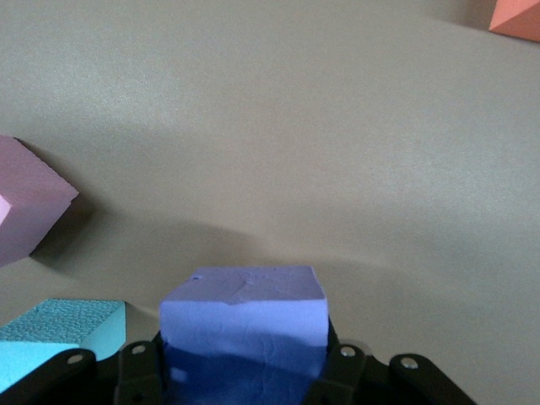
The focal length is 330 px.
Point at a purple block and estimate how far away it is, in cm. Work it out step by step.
Location: (245, 329)
Edge pixels: (162, 335), (327, 335)
Size in the image = 327 - 162 = 165 px
True size ≈ 6.0 cm
Depth = focal length · true size / size in the image = 330 · 6.0 / 165 = 12.0 cm
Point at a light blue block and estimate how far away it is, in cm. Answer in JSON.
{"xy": [59, 325], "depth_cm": 20.5}
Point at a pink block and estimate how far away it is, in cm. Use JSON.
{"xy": [36, 196], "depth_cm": 19.3}
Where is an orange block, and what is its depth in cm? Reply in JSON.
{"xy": [516, 17], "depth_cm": 19.4}
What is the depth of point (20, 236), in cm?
20.3
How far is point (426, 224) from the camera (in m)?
0.23
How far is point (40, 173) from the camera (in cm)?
21.3
